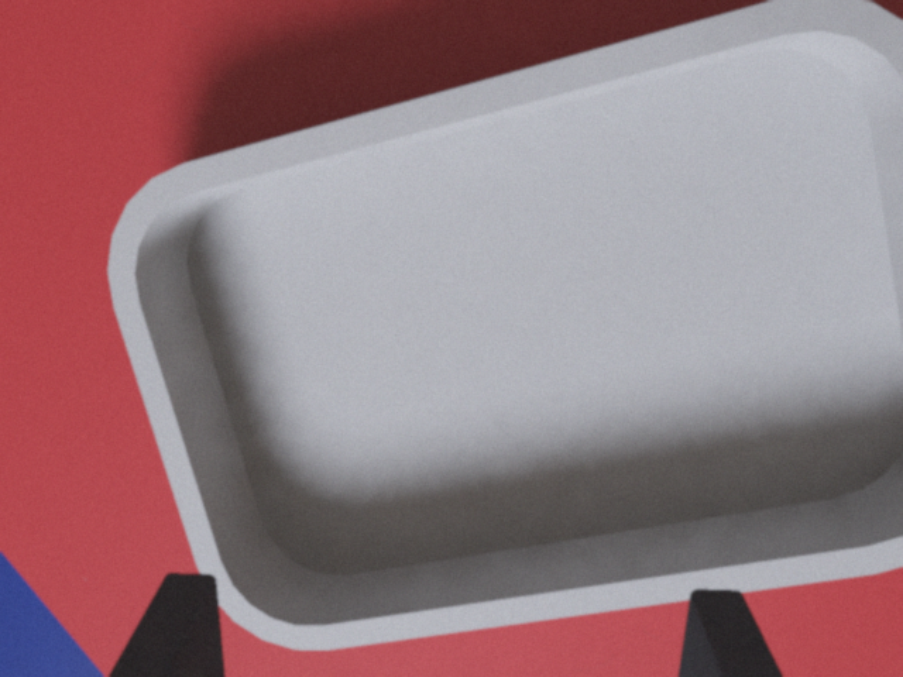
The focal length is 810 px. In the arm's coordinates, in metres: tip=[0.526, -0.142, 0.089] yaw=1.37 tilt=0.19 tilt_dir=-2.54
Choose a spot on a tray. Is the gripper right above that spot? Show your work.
Tray: pixel (541, 336)
Spot straight below the gripper: (514, 399)
Gap right in the image ≈ 0.006 m
Gap up in the image ≈ 0.017 m
Image right, in the arm's axes = (cos(yaw), sin(yaw)) = (cos(1.37), sin(1.37)) = (0.199, 0.980)
Image up, in the arm's axes = (-sin(yaw), cos(yaw)) = (-0.980, 0.199)
Move = gap right × image right + gap up × image up = 0.006 × (0.199, 0.980) + 0.017 × (-0.980, 0.199) = (-0.015, 0.009) m
Goal = tip + move = (0.526, -0.142) + (-0.015, 0.009) = (0.511, -0.133) m
Distance to move = √((-0.015)² + 0.009²) = 0.017 m
Lined up (within 0.02 m)? 0.017 < 0.02, so yes
